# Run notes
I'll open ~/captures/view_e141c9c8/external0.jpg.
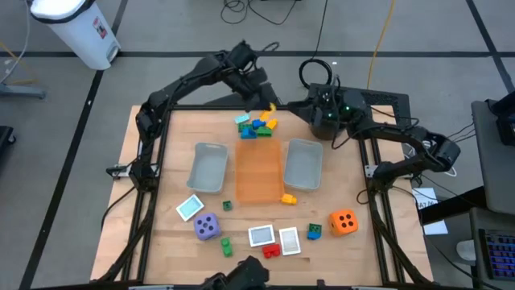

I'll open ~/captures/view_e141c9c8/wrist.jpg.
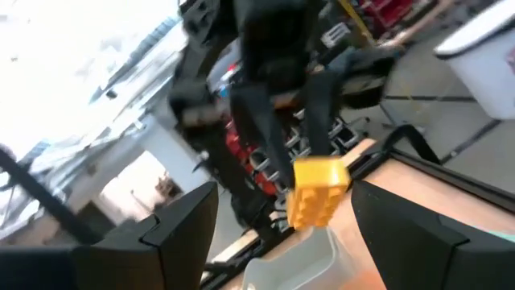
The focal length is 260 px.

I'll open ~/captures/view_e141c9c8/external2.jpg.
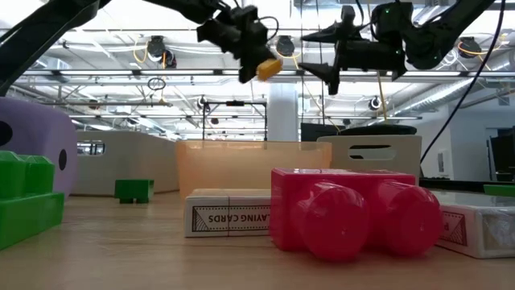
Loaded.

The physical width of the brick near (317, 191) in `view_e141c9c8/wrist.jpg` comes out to 35 millimeters.
